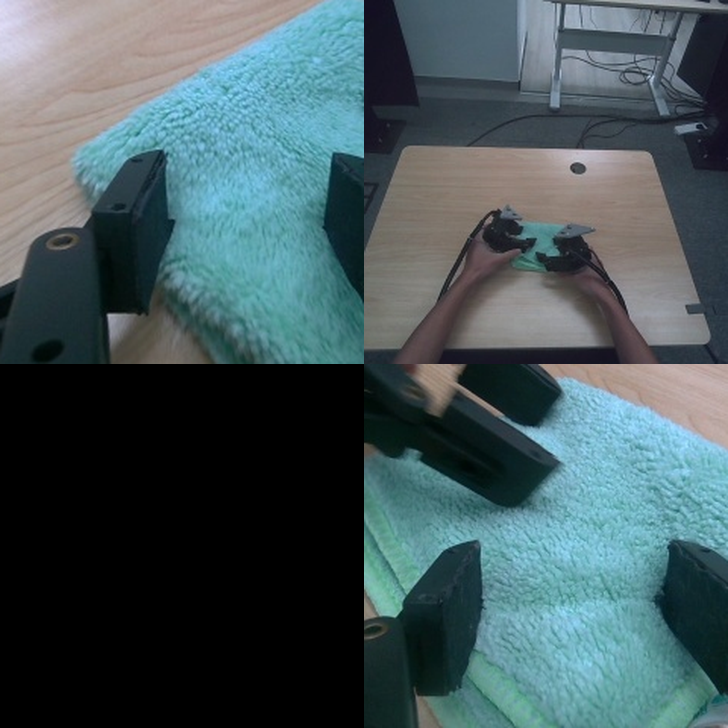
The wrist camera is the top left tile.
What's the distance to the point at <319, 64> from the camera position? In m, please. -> 0.121 m
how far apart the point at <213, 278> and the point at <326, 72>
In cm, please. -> 8.1 cm
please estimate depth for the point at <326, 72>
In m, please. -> 0.121 m
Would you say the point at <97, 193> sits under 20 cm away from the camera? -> Yes
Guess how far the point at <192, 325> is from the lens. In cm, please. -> 9.9 cm
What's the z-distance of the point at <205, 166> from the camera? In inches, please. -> 4.1 in
